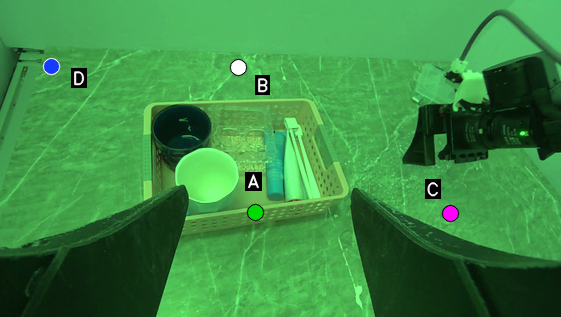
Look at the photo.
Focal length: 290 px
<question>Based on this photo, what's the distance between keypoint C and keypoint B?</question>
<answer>0.561 m.</answer>
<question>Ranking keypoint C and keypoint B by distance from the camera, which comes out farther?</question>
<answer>Keypoint B.</answer>
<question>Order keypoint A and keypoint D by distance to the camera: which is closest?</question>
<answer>Keypoint A.</answer>
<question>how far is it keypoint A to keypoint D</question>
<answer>0.516 m.</answer>
